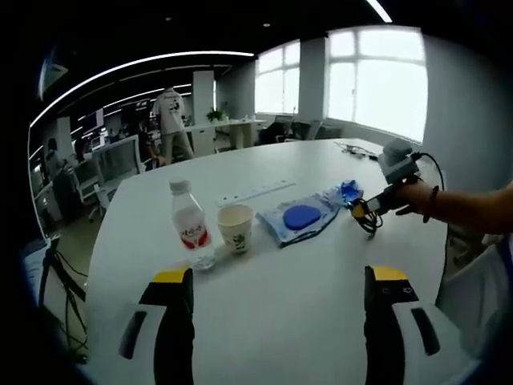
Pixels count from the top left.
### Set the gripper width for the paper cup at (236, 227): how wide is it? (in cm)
5.9 centimeters

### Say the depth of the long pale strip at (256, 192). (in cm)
55.5 centimeters

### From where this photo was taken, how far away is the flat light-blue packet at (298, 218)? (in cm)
41.6 centimeters

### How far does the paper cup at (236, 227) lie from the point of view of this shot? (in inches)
11.3 inches

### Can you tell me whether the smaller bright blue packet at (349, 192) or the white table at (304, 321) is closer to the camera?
the white table

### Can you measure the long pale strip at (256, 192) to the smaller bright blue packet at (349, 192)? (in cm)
31.3 centimeters

